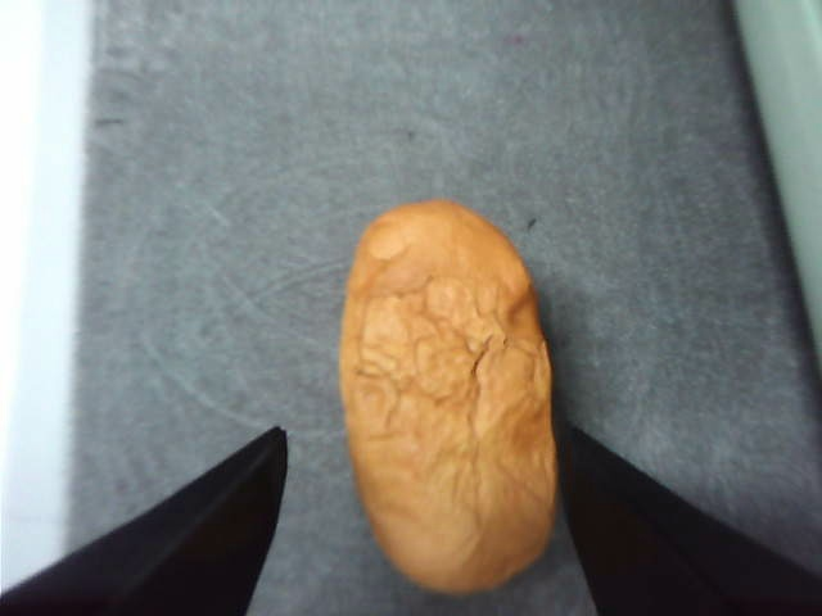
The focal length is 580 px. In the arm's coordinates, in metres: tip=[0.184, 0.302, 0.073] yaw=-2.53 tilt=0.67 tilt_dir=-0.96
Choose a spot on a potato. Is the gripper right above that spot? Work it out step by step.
Potato: at (451, 399)
Where the gripper would land: (426, 444)
Error right in the picture ≈ 0.005 m
Error up in the picture ≈ 0.009 m
Picture right, in the arm's axes = (cos(yaw), sin(yaw)) = (cos(-2.53), sin(-2.53)) = (-0.819, -0.574)
Picture up, in the arm's axes = (-sin(yaw), cos(yaw)) = (0.574, -0.819)
Move = error right * picture right + error up * picture up = 0.005 * (-0.819, -0.574) + 0.009 * (0.574, -0.819) = (0.001, -0.010) m
Goal = tip + move = (0.184, 0.302) + (0.001, -0.010) = (0.185, 0.292) m
Length of the move = sqrt(0.001^2 + (-0.010)^2) = 0.010 m
Lined up (within 0.02 m)? 0.010 < 0.02, so yes
